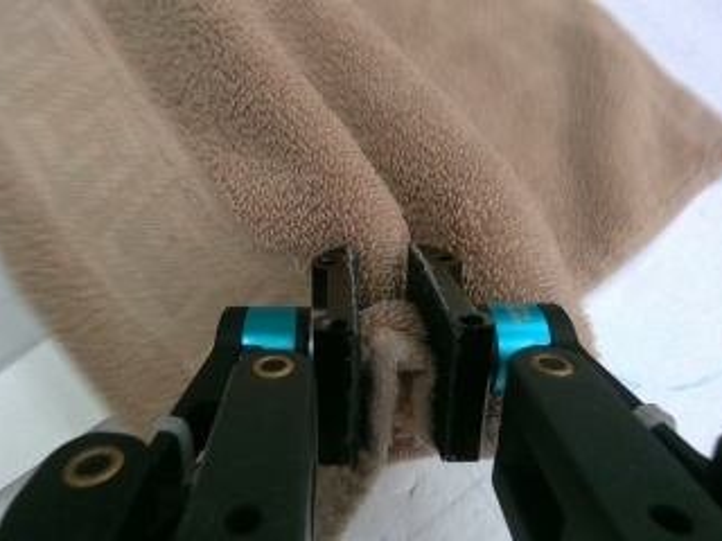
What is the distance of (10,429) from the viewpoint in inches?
5.60

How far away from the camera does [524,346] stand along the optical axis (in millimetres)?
81

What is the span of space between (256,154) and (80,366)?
8.4 centimetres

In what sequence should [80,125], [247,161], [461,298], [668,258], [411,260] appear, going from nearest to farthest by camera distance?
[461,298] → [411,260] → [247,161] → [80,125] → [668,258]

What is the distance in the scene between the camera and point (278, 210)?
0.438 feet

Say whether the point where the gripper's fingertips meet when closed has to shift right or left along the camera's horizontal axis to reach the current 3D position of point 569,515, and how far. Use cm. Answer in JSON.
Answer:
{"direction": "right", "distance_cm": 2.1}

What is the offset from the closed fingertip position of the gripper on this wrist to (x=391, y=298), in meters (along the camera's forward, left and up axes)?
(0.003, -0.005, 0.002)

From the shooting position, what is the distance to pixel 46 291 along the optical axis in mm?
151

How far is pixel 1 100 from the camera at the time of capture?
17.5 cm

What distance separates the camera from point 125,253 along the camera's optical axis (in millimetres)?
155

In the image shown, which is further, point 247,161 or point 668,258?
point 668,258

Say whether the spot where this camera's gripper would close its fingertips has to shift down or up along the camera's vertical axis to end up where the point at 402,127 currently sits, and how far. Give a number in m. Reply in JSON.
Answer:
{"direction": "up", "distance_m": 0.049}

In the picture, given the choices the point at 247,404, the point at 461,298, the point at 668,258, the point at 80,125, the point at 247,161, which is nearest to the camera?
the point at 247,404

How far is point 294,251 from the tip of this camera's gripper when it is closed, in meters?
0.031

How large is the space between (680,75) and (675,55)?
0.040 ft

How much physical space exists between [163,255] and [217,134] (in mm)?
42

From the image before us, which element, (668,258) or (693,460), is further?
(668,258)

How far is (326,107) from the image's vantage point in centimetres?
14.0

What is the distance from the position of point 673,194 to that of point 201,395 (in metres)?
0.210

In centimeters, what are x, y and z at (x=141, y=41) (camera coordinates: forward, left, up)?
(16.3, 7.6, 7.9)

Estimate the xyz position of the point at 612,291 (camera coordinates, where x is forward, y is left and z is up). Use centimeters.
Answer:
(18.8, -9.4, -0.8)

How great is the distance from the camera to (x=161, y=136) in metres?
0.161

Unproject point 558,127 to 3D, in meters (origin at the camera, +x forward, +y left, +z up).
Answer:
(0.213, -0.084, 0.061)

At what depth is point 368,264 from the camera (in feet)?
0.392

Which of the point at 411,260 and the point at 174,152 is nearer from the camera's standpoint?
the point at 411,260

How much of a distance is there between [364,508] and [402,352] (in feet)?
0.265

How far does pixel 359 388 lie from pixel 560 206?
0.473ft
